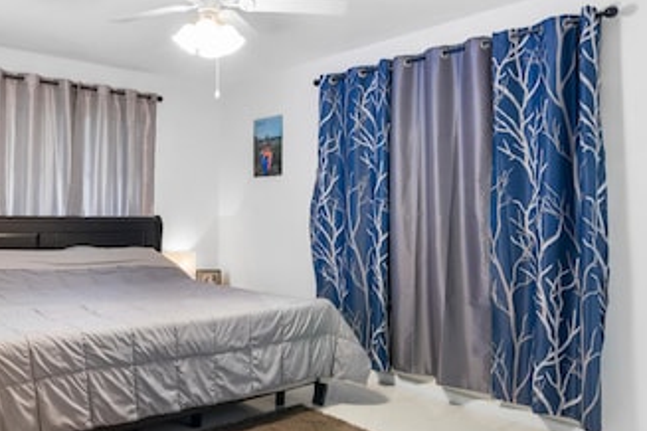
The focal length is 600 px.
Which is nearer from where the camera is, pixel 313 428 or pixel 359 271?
pixel 313 428

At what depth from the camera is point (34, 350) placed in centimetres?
242

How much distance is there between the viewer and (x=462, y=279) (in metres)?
3.69

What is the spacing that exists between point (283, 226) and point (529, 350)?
2230 mm

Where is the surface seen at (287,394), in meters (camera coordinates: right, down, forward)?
(-0.24, 1.16, 3.95)

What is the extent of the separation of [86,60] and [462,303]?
337cm

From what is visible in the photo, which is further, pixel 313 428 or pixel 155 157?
pixel 155 157

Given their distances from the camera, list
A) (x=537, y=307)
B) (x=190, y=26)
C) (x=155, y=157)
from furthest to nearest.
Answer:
1. (x=155, y=157)
2. (x=537, y=307)
3. (x=190, y=26)

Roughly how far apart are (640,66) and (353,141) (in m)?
1.81

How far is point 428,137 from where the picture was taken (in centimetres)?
385

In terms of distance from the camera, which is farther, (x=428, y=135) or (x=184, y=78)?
(x=184, y=78)

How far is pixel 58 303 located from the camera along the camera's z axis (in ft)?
10.7

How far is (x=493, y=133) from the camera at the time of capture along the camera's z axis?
353 centimetres

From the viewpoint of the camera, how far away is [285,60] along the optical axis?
4.68m

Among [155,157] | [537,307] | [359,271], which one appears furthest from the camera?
[155,157]

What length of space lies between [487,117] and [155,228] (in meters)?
2.82

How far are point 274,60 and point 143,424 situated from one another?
2913mm

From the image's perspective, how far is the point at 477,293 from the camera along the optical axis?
143 inches

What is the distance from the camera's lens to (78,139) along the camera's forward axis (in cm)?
458

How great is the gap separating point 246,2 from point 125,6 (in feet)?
3.72

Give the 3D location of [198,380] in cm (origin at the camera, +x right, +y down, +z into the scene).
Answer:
(-62, 81, 294)

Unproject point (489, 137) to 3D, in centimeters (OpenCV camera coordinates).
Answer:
(95, -46, 357)

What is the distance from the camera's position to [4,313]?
2.92 meters
